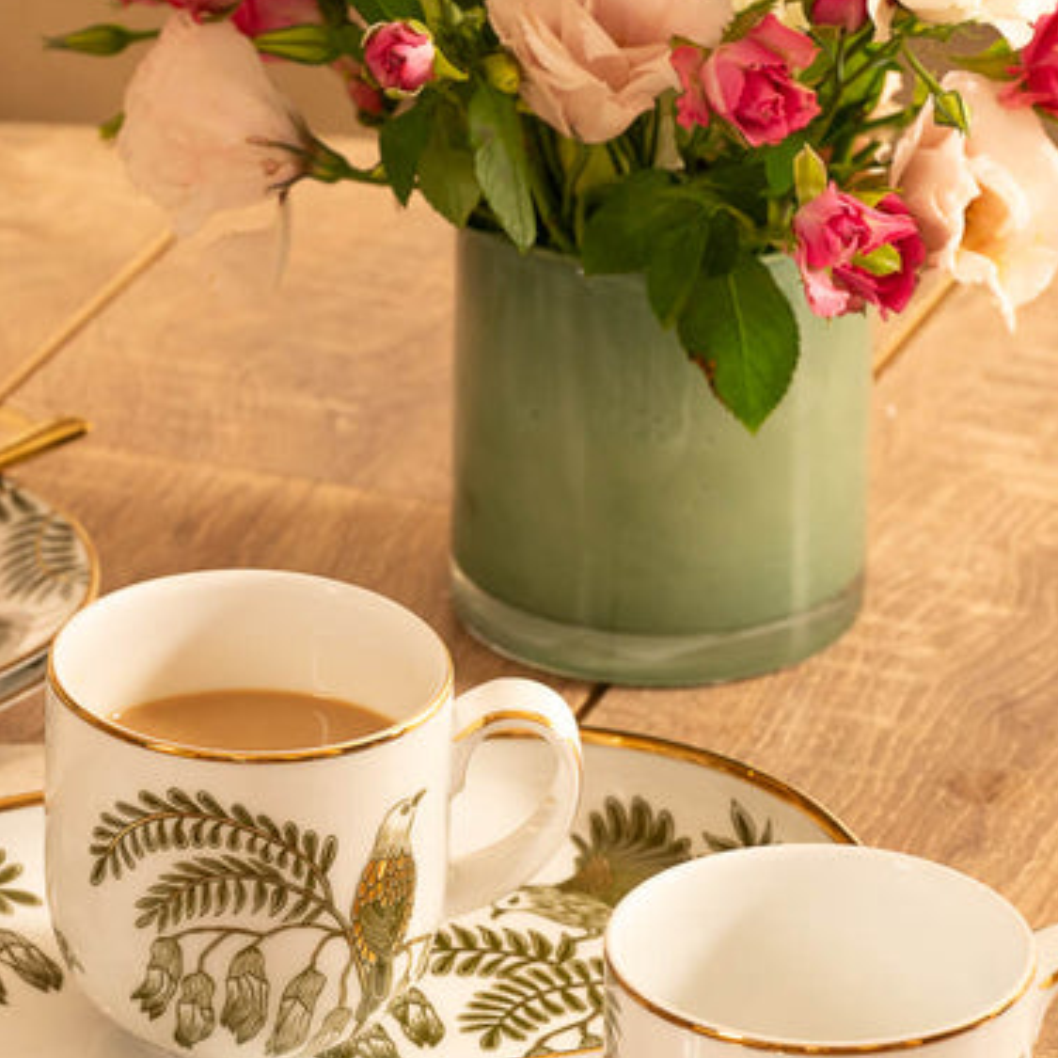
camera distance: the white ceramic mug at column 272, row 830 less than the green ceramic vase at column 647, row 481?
yes
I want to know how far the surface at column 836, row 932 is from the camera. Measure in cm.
~96.1 cm
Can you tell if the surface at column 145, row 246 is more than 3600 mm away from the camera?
no
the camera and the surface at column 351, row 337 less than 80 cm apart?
no
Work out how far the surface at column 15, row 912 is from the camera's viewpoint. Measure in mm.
~1085 mm
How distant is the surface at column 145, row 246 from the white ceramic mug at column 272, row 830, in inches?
~19.1 in
